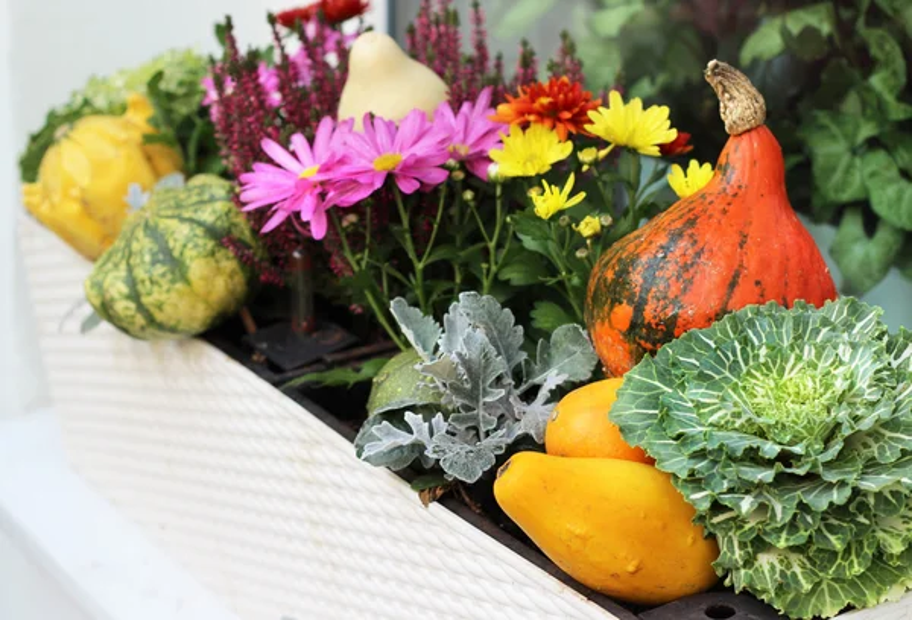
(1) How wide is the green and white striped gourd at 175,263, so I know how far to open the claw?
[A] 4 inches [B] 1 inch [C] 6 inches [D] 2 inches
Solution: A
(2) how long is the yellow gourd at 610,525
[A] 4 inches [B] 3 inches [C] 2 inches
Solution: A
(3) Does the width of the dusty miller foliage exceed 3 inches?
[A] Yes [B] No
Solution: A
